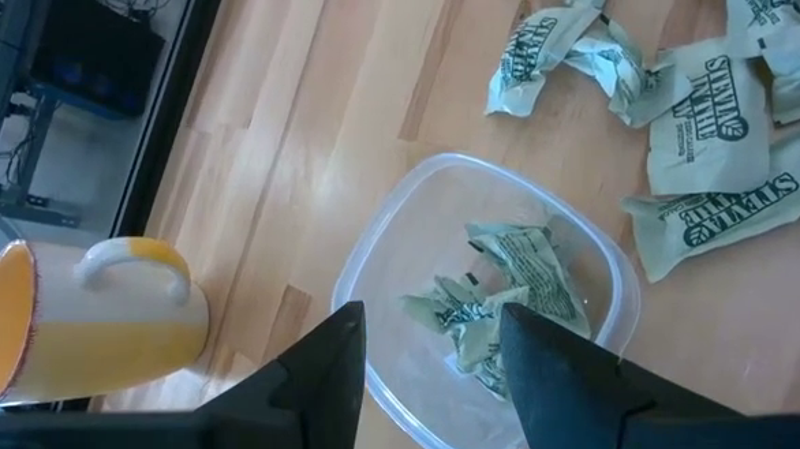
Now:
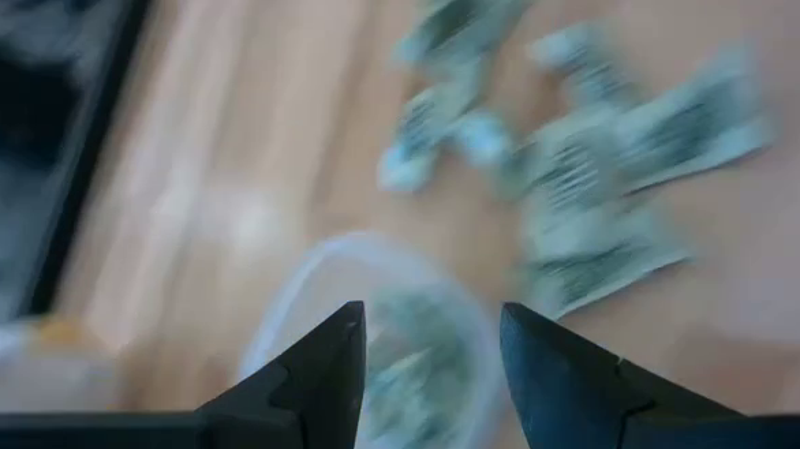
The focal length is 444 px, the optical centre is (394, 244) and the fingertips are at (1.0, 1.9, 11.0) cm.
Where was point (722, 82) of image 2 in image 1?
out of view
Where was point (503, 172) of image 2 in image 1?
[630, 99]
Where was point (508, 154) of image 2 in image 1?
[639, 77]
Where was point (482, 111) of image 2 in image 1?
[607, 31]
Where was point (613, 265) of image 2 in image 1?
[760, 204]
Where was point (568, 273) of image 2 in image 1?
[700, 211]
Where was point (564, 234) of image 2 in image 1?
[700, 166]
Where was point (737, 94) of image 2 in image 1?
out of view
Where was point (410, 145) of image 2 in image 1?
[518, 69]
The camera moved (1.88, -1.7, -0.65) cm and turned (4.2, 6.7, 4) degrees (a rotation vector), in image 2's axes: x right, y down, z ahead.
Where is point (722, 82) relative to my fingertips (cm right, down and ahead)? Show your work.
Match in image 1: out of view, so can't triangulate
Depth ≈ 14.6 cm
Right of the camera ≈ 11.0 cm
Down from the camera ≈ -5.4 cm
Offset = (right, down, depth) - fingertips = (11.0, -5.4, 14.6) - (1.0, 1.9, 11.0) = (10.0, -7.3, 3.6) cm
Between the fingers? no
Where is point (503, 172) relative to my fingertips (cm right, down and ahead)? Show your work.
Match in image 1: (630, 99)
Lens distortion: small
With the camera's turn undone = (630, 99) rotated by (-4.2, -6.7, -4) degrees = (554, 127)
Disparity in x = 554 - 503 = 51 px
Pixels from centre = 554 - 394 = 160 px
Depth = (focal length · move right - pixels from centre · move ahead) / disparity = (444 · 1.88 - 160 · (-0.65)) / 51 = (834.72 - (-104)) / 51 = 938.72 / 51 = 18.4 cm
Right of the camera = (x - centre x) · depth / focal length = (503 - 394) · 18.4 / 444 = 4.5 cm
Down from the camera = (y - centre y) · depth / focal length = (172 - 244) · 18.4 / 444 = -3.0 cm
Offset = (right, down, depth) - fingertips = (4.5, -3.0, 18.4) - (1.0, 1.9, 11.0) = (3.5, -4.9, 7.4) cm
Between the fingers? no
